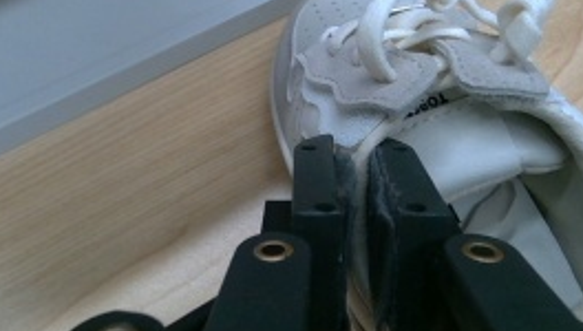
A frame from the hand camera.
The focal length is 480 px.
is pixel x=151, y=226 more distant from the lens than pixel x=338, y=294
Yes.
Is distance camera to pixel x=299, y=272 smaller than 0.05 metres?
No.
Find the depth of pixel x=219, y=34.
~0.199 metres.
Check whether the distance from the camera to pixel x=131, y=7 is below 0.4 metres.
Yes.
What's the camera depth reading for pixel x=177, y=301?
~0.159 metres.
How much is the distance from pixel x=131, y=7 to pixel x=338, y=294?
~0.171 metres.
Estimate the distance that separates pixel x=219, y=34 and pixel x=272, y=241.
~0.144 metres.
